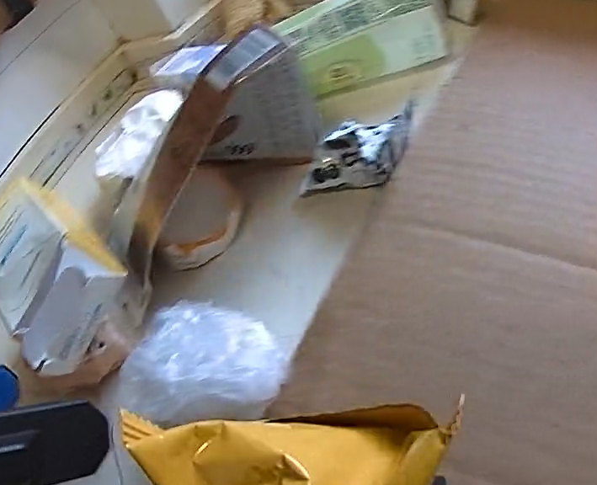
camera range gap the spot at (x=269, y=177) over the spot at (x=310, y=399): 4 inches
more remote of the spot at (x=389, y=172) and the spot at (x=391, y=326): the spot at (x=389, y=172)
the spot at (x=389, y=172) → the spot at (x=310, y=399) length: 5 inches
